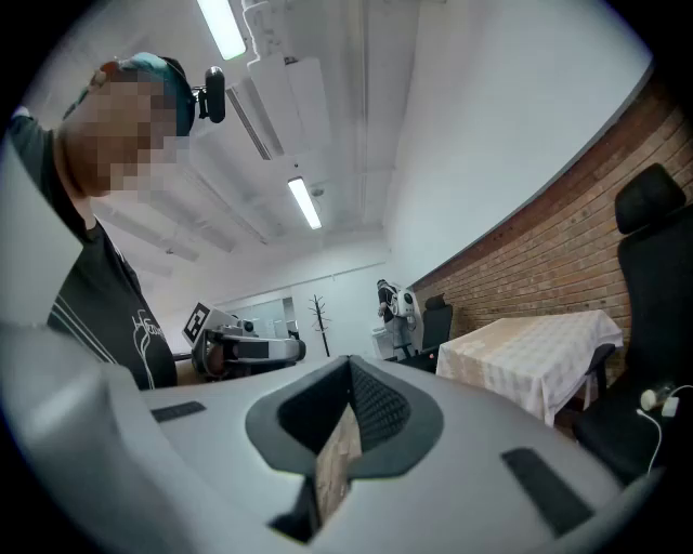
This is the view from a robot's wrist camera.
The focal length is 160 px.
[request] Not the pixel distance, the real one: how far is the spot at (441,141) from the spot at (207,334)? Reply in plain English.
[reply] Close to 1.9 meters.
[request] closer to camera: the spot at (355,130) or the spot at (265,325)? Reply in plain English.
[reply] The spot at (355,130) sits closer.
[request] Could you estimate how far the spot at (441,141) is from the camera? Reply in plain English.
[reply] Close to 1.1 meters.
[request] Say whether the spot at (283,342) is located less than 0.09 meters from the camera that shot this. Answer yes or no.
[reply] no
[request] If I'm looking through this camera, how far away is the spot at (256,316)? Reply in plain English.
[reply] It's 3.8 meters away.
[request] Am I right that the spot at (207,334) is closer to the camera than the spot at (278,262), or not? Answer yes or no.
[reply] yes
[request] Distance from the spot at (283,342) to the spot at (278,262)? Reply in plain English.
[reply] Around 4.0 meters.
